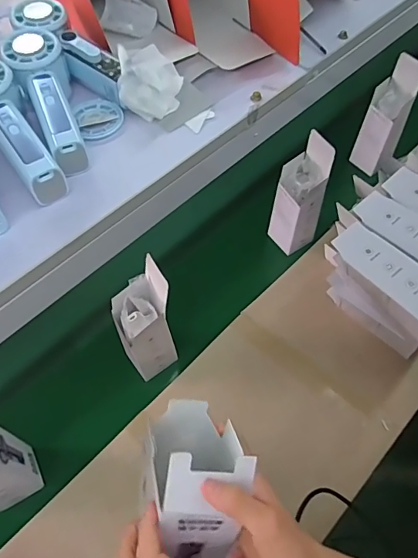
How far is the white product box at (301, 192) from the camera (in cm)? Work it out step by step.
Endpoints: (317, 131), (285, 254)
Actual span ~ 24.7 cm
Span in pixels = sqrt((317 - 285)**2 + (254 - 131)**2) = 127 px
Focal length ~ 440 px
Distance from the camera = focal length * actual span / span in pixels = 440 * 24.7 / 127 = 85.6 cm
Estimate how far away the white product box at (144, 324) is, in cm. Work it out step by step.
Endpoints: (146, 254), (161, 372)
Actual span ~ 19.3 cm
Span in pixels = sqrt((161 - 146)**2 + (372 - 254)**2) = 119 px
Distance from the camera = focal length * actual span / span in pixels = 440 * 19.3 / 119 = 71.4 cm
